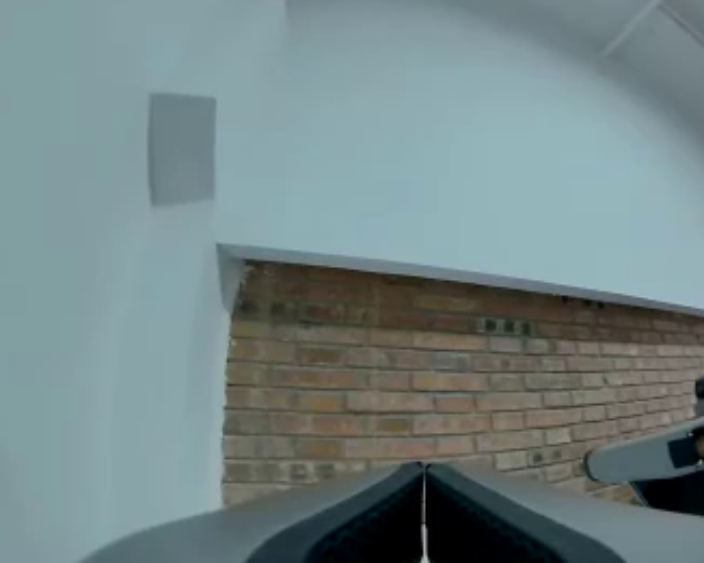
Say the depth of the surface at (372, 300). 0.920 m
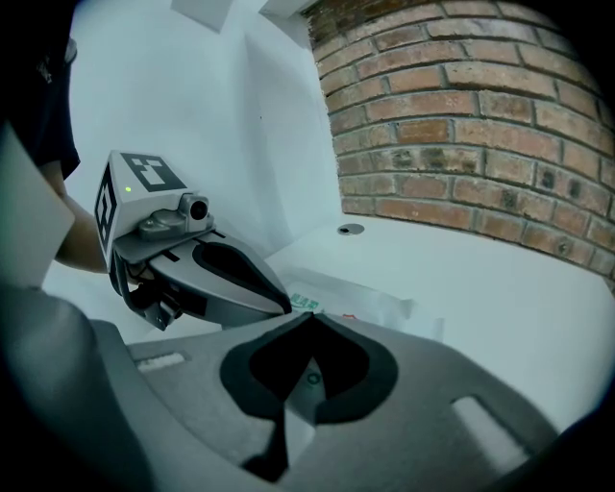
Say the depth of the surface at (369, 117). 0.271 m
